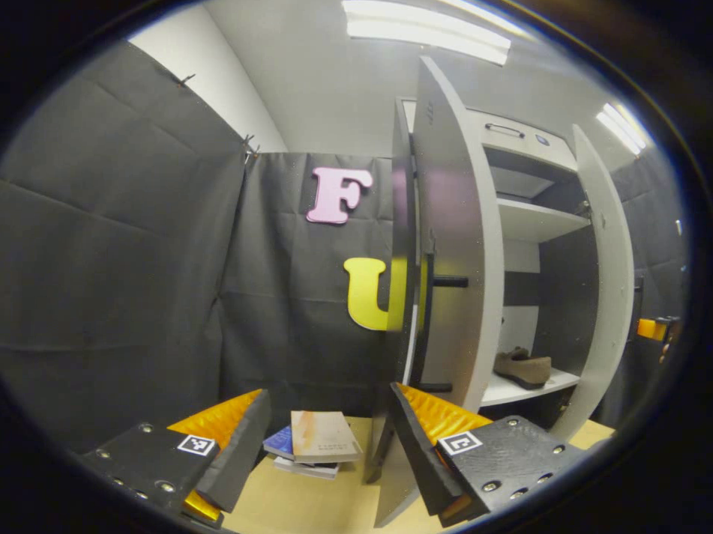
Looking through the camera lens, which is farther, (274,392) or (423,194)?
(274,392)

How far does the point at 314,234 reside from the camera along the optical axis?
1.116m

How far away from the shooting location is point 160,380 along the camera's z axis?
0.519 meters

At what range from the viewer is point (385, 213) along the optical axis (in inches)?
47.49

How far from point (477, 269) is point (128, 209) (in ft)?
2.719

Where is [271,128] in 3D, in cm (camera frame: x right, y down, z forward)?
(-92.3, -185.6, 222.9)

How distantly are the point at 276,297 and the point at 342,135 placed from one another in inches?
109.51

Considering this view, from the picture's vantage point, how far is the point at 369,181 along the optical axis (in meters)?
1.252

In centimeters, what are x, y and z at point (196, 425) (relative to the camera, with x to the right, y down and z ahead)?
(-7.4, 8.9, 7.2)

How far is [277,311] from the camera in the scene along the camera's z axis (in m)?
0.972

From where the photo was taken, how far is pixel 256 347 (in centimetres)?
91.3

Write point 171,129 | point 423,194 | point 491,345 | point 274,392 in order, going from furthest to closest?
point 274,392 → point 171,129 → point 423,194 → point 491,345

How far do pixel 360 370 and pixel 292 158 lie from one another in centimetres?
131.4

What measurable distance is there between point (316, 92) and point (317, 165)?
165.9 cm

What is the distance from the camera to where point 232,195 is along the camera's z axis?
1.012 meters

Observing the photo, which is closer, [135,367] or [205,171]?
[135,367]

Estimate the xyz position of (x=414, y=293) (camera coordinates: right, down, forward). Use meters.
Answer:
(0.098, 0.049, 0.390)

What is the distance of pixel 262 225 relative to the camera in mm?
1067

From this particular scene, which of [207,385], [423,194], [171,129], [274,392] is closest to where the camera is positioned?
[423,194]

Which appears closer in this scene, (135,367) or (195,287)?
(135,367)

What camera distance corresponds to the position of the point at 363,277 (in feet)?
3.508

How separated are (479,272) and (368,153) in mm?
3508

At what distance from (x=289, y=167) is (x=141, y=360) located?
1258 millimetres
